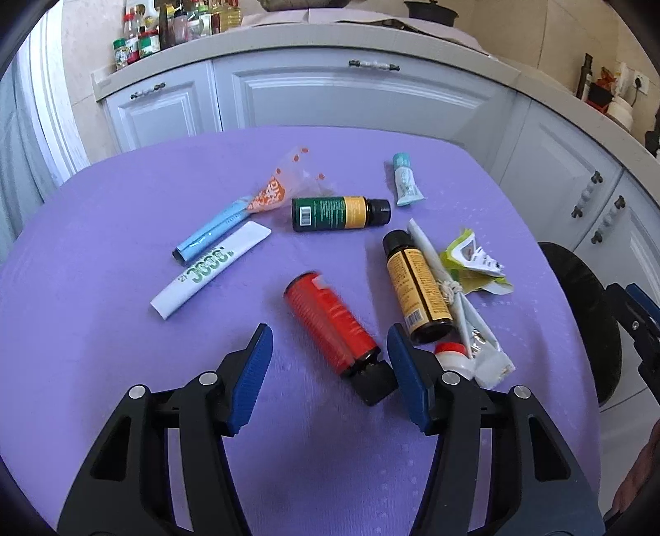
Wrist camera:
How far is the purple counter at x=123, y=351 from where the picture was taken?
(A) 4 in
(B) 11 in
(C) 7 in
A
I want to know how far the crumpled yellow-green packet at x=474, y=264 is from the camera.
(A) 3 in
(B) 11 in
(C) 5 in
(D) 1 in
C
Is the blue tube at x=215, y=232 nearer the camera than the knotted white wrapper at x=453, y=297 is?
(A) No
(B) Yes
A
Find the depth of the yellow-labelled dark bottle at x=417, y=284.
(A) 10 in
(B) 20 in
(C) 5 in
C
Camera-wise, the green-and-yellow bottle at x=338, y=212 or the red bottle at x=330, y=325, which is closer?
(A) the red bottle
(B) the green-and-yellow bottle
A
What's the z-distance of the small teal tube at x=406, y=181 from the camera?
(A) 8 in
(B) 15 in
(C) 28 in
A
